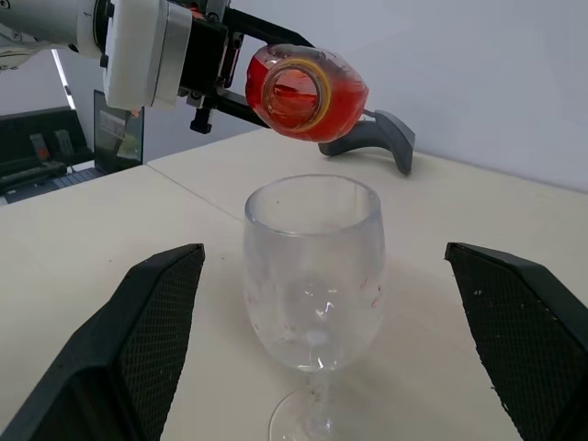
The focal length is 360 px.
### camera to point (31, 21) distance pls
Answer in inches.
It's roughly 8.5 inches from the lens.

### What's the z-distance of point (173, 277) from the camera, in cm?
Close to 7.8 centimetres.

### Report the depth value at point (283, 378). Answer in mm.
Its depth is about 284 millimetres.

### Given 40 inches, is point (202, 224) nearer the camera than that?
Yes.

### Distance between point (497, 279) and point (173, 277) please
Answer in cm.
Roughly 7.1 centimetres in a straight line.

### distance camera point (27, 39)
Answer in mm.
Close to 226 millimetres.

